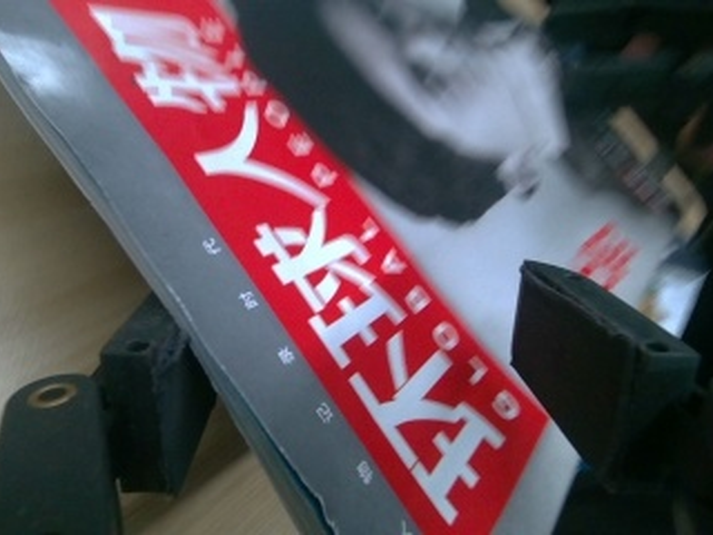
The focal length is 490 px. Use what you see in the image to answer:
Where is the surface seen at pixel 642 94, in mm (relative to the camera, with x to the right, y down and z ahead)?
(136, -82, 240)

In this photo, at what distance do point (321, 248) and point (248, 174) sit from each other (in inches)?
0.99

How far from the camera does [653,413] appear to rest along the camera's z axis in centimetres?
7.3

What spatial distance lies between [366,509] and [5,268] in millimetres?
110

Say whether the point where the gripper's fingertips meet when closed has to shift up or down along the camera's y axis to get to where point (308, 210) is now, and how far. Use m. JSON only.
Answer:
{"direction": "up", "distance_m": 0.022}

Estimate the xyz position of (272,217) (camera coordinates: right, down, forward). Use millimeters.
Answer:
(-20, -12, 115)

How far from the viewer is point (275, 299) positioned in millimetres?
104

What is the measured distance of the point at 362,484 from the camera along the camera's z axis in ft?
0.324

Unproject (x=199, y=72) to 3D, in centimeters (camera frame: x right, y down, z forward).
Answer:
(-4.1, -5.0, 12.1)

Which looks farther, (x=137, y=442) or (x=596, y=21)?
(x=596, y=21)

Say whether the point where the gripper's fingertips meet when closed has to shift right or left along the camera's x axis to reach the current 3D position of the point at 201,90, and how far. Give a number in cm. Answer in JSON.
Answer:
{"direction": "left", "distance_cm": 4.0}

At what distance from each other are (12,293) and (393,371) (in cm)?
10.1

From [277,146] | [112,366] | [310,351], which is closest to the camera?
[112,366]

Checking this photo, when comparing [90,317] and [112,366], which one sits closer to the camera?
[112,366]

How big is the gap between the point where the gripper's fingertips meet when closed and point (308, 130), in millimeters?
53

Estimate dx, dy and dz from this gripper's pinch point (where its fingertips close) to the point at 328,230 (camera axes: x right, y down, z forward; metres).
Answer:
(-0.008, -0.017, 0.010)

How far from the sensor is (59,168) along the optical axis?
143mm

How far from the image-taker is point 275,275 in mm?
108

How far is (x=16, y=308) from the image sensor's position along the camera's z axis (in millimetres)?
119

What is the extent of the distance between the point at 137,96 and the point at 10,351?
7.4 centimetres

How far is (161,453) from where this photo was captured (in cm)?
6.8

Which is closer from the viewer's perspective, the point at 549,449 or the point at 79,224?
the point at 549,449

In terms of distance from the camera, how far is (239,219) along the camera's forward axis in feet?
0.297

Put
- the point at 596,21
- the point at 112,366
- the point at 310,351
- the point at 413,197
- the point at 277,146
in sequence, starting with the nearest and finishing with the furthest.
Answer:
the point at 112,366
the point at 310,351
the point at 277,146
the point at 413,197
the point at 596,21

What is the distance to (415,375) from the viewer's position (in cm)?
12.0

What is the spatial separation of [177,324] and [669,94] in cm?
25.7

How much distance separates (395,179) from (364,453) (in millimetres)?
81
